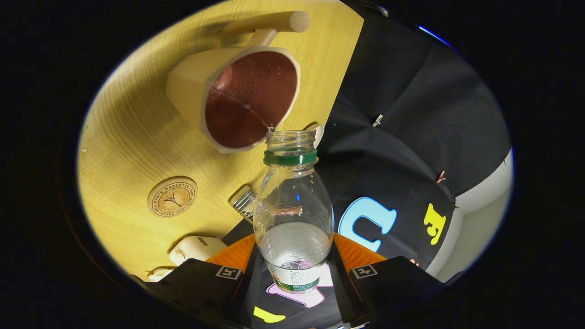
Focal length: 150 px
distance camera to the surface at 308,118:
45.7 cm
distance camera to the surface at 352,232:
58.8 cm
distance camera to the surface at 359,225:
60.8 cm
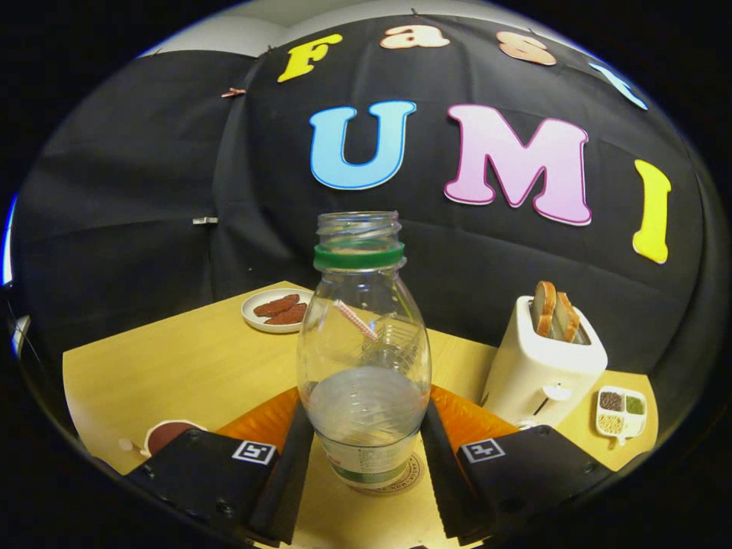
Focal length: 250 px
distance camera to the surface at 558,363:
16.8 cm
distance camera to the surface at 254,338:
45.6 cm
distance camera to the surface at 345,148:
59.8 cm
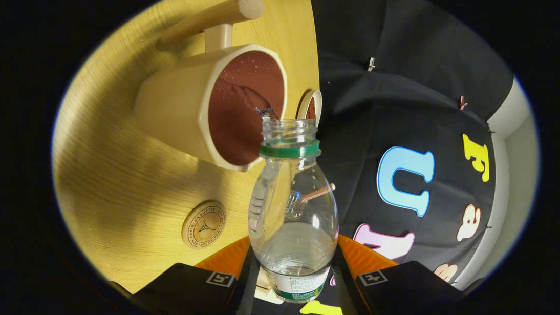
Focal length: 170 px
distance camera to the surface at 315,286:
9.7 cm
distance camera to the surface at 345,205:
57.1 cm
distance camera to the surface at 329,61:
78.6 cm
